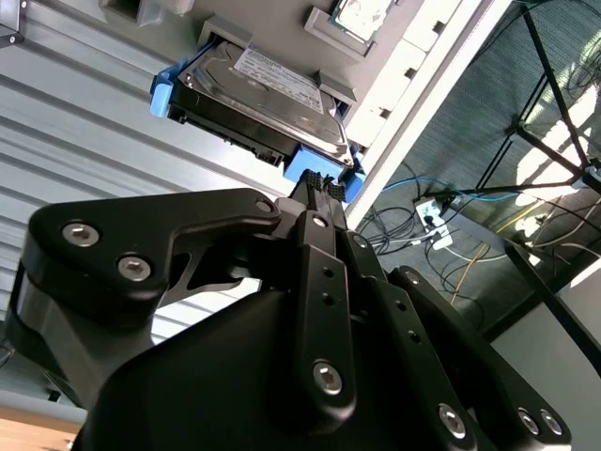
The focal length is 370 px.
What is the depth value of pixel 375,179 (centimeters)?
About 38.0 cm.

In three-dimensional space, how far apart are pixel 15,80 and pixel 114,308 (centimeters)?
About 36.0 cm.

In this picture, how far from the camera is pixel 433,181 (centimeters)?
Looks like 132.6 cm.

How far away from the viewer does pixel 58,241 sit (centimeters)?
That's 6.7 cm.

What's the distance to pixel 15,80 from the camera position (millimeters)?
About 321 mm.

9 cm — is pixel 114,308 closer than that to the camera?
Yes

